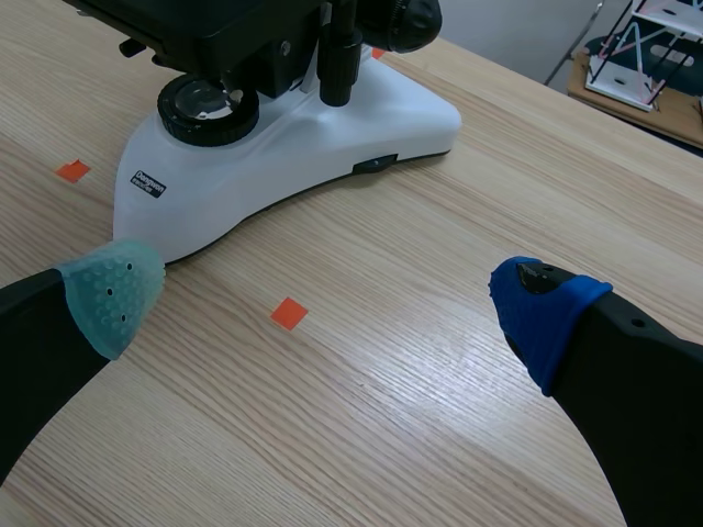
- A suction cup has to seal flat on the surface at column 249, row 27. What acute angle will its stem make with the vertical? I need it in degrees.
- About 89°
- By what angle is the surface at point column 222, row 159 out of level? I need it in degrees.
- About 37°
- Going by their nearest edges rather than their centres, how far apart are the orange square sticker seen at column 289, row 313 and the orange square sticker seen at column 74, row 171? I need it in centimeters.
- About 19.5 cm
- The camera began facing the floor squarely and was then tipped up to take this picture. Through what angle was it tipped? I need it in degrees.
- About 31°
